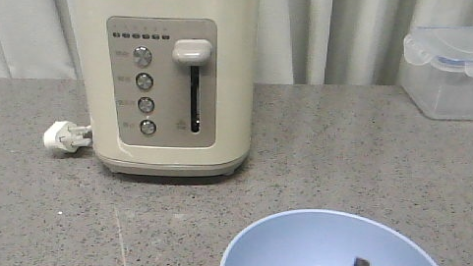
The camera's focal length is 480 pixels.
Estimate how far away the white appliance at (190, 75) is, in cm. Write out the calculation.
Actual span ≈ 13.9 cm
Endpoints: (84, 75), (253, 75)
Span in the image = 253 - 84 = 169 px
Distance from the camera = focal length · actual span / span in the image = 480 · 13.9 / 169 = 39.5 cm
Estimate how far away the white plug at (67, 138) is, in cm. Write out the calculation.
Actual span ≈ 3.0 cm
Endpoints: (66, 151), (70, 122)
Span in the image = √((70 - 66)² + (151 - 122)²) = 29 px
Distance from the camera = focal length · actual span / span in the image = 480 · 3.0 / 29 = 49.7 cm
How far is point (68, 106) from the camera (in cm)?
58.4
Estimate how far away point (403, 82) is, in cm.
64.1
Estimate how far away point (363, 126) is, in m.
0.56
